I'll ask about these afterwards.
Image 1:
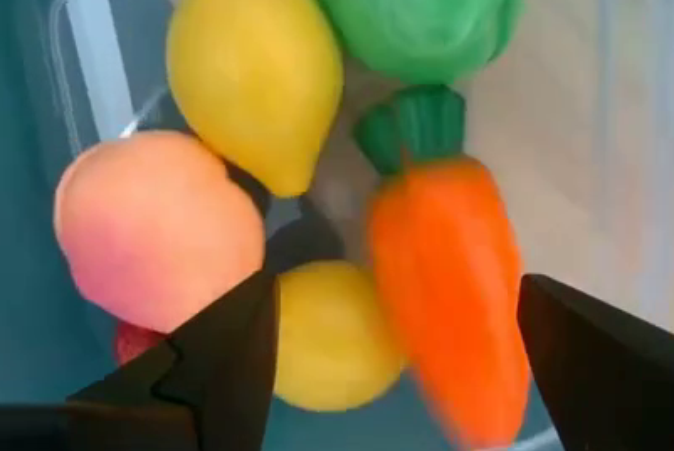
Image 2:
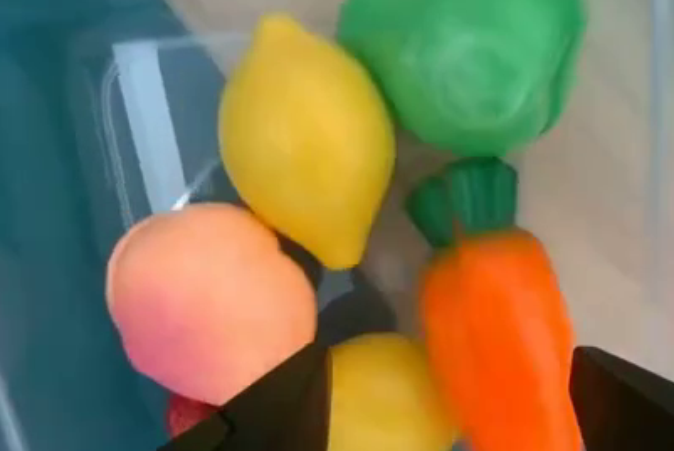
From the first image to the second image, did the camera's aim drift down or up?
up
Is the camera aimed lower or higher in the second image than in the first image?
higher
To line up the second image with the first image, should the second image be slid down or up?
up
